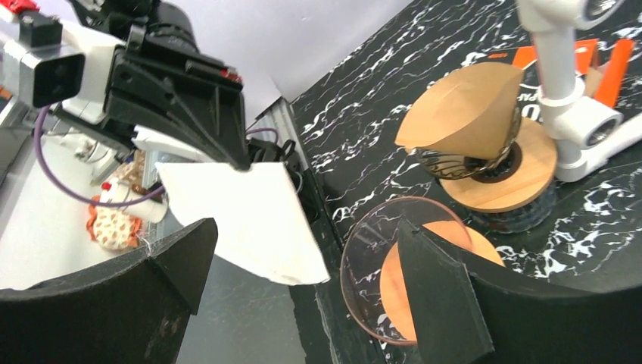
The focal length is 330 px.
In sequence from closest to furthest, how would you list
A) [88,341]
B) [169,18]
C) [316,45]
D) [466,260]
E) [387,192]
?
[88,341] < [466,260] < [169,18] < [387,192] < [316,45]

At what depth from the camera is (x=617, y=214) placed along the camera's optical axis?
364 mm

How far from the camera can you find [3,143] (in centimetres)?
220.1

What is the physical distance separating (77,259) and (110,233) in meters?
0.284

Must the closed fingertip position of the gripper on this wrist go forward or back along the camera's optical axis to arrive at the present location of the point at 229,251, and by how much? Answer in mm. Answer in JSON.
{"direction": "forward", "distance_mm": 69}

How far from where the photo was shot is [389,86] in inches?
26.01

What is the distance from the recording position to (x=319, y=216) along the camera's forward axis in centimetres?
62.4

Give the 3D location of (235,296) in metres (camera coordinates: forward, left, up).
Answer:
(0.665, 0.174, -0.225)

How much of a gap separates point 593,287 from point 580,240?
5.4cm

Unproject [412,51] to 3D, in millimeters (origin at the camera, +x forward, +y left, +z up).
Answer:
(664, -186, 270)

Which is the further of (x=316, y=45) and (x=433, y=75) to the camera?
(x=316, y=45)

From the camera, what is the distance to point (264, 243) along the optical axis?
23.2 centimetres

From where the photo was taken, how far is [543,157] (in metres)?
0.334

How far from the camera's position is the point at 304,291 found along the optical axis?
22.38 inches

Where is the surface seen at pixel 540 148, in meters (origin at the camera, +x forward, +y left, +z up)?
(0.339, -0.229, 0.039)

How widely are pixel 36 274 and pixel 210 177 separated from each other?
8.255 feet

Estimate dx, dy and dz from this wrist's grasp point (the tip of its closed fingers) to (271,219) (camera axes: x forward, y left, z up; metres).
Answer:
(0.097, 0.030, -0.008)

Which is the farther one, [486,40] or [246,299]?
[246,299]

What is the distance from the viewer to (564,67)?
0.252 metres

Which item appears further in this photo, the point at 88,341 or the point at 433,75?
the point at 433,75

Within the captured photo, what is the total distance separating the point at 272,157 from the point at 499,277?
1.743ft

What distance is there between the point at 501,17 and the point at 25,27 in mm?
654

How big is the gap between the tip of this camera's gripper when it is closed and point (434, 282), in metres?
0.066

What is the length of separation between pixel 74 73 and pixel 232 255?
0.180 m

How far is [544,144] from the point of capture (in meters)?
0.338

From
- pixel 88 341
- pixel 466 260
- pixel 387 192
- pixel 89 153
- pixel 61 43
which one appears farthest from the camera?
pixel 89 153

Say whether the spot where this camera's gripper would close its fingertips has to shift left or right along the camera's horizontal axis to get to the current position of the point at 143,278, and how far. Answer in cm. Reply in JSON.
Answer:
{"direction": "left", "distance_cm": 4.0}
